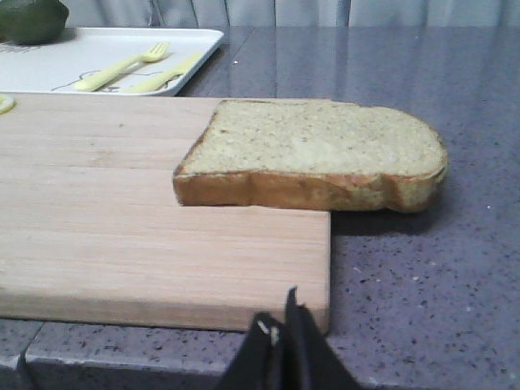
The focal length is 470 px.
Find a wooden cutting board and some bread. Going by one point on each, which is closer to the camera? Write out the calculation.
Wooden cutting board: pixel (84, 237), depth ≈ 22.4 cm
Bread: pixel (311, 154), depth ≈ 25.6 cm
Compare the depths: 22.4 < 25.6
Answer: wooden cutting board
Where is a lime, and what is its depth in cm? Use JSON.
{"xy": [25, 21], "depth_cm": 58.2}
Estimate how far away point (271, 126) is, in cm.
29.4
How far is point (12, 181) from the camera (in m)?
0.273
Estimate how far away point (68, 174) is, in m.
0.279
